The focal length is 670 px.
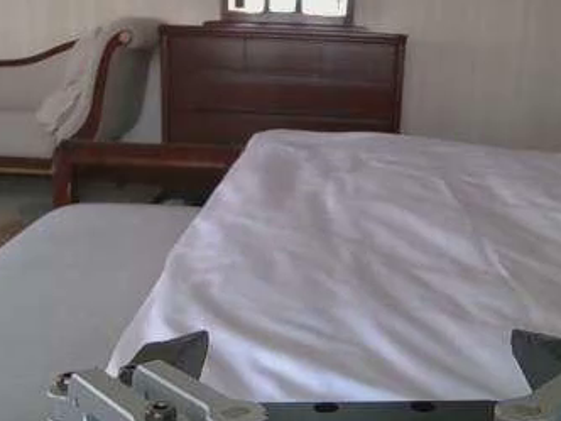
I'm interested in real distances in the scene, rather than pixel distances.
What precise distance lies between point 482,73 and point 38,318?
3.02 m

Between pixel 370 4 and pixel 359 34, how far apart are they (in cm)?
50.0

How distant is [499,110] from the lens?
11.780ft

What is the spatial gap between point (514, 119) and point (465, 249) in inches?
116.53

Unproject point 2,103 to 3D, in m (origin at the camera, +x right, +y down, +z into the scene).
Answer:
(-1.450, -0.560, 3.572)

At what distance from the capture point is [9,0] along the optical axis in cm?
355.0

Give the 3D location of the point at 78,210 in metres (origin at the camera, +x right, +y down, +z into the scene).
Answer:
(-0.485, -0.001, 1.647)

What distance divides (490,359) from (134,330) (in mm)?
360

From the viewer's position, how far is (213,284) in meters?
0.77

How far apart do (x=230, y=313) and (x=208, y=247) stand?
0.840 ft

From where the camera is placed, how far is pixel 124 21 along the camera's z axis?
292.9 cm

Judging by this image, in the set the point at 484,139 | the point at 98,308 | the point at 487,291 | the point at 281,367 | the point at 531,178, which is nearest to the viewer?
the point at 281,367

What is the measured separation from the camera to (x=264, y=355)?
0.59 m

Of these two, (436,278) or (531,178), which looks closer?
(436,278)

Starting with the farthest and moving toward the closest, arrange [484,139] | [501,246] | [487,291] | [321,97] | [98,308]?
[484,139] > [321,97] > [98,308] > [501,246] > [487,291]

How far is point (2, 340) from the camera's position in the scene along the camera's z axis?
3.280ft

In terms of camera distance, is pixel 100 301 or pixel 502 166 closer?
pixel 100 301

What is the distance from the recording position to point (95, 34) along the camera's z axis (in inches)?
119.67

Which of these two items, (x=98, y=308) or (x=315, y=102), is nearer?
(x=98, y=308)

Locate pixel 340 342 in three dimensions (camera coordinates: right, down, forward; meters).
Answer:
(0.058, 0.125, 0.635)

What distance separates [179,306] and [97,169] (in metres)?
1.15

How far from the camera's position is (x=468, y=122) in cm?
361.5

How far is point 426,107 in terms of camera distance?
3.60m
